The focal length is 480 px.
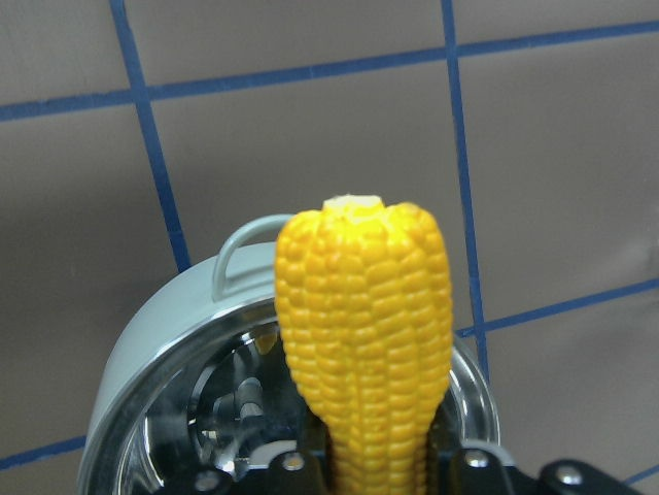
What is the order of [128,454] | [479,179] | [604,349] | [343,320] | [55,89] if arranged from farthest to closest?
[604,349]
[479,179]
[55,89]
[128,454]
[343,320]

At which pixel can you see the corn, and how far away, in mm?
[365, 339], 114 mm

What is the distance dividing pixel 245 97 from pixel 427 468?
28.4cm

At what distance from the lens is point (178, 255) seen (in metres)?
0.351

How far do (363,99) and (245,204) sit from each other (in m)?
0.122

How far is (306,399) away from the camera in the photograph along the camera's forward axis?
130 mm

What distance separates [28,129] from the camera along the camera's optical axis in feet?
1.017

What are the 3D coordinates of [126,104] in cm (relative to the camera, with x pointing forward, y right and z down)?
(32.3, -14.1, -9.6)

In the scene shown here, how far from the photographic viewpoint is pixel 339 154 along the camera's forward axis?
37.0cm

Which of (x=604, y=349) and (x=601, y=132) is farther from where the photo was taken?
(x=604, y=349)

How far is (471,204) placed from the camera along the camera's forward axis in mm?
410

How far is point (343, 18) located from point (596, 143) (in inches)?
10.17

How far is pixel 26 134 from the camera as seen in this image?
0.310 meters

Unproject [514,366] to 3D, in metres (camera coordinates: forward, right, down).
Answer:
(0.457, 0.173, 0.115)

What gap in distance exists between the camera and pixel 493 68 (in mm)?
393

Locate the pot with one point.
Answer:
[154,339]

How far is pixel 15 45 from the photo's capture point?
30.0 centimetres

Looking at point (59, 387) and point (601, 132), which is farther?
point (601, 132)

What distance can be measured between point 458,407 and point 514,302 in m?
0.182
